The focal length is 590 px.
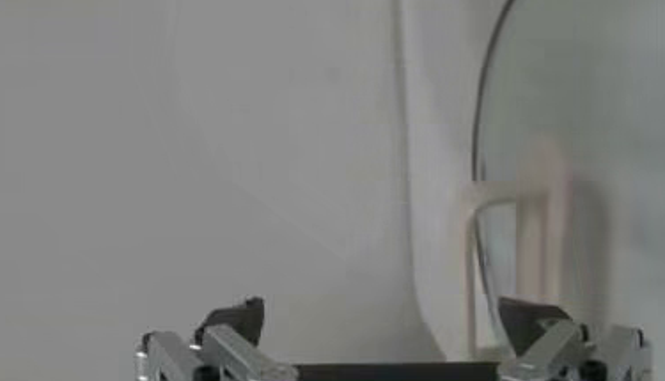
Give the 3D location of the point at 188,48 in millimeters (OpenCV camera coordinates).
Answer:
(-136, -134, 553)

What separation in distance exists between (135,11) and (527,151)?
1.264ft

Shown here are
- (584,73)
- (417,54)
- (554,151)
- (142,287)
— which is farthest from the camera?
(142,287)

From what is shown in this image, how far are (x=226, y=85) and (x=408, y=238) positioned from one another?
0.842ft

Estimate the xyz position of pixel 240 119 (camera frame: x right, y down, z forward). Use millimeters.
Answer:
(-91, -71, 583)

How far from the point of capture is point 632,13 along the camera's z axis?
22.2 cm

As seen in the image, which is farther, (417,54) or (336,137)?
(336,137)

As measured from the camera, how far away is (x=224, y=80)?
568mm

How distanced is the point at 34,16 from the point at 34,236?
0.216m

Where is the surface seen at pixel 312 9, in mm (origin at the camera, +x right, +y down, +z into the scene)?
(-18, -173, 557)

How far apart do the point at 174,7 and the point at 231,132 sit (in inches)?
5.03

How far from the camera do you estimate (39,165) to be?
0.571 m

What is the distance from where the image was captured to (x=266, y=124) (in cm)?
58.9

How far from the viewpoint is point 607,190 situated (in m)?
0.255

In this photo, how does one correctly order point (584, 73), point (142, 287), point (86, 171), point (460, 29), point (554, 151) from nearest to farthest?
point (584, 73) < point (554, 151) < point (460, 29) < point (86, 171) < point (142, 287)

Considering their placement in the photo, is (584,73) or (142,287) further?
(142,287)

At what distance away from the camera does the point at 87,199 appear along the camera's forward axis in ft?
1.932

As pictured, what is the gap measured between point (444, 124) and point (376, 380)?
1.092 feet

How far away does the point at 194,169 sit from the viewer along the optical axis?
23.35 inches

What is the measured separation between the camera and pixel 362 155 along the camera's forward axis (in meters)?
0.613

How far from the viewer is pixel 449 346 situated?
1.749 feet

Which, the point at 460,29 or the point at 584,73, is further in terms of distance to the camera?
the point at 460,29

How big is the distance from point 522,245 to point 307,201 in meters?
0.305
